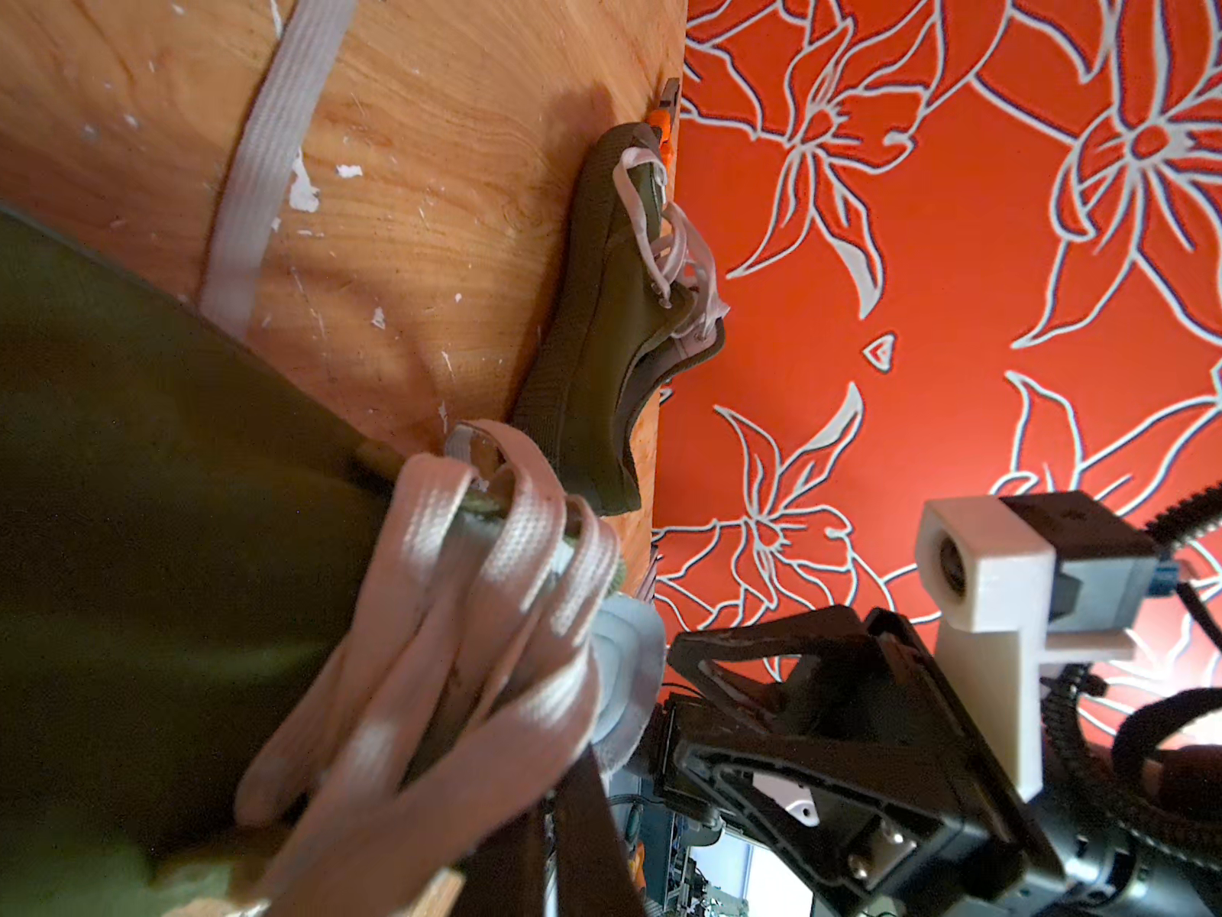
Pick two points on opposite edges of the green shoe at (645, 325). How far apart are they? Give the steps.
True size ≈ 10.8 cm
Edges: (558, 301), (722, 346)
Apparent size = √((722 − 558)² + (346 − 301)²) = 170 px
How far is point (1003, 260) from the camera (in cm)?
56.9
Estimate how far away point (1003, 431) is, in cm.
59.4
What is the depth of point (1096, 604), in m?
0.150
